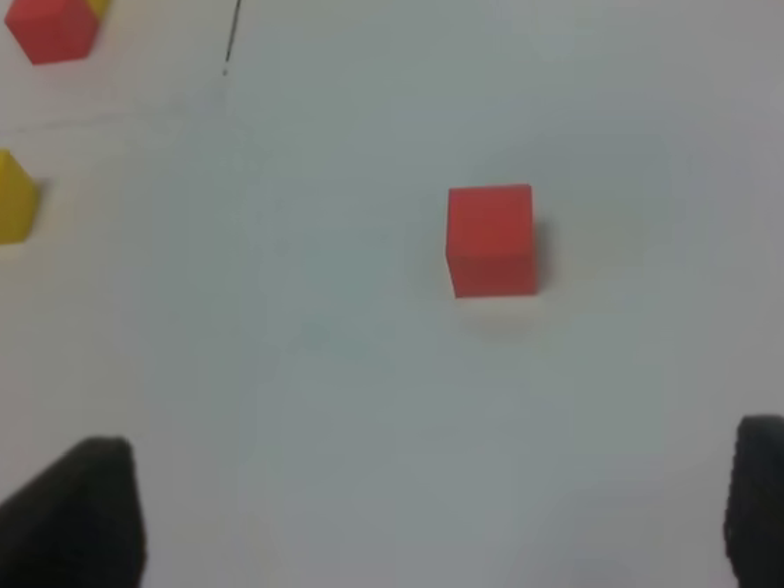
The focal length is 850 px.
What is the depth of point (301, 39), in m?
0.572
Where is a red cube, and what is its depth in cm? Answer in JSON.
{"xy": [492, 239], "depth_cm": 39.4}
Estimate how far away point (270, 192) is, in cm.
49.0
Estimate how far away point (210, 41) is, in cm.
58.7
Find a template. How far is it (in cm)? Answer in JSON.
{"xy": [55, 4], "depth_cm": 57.1}
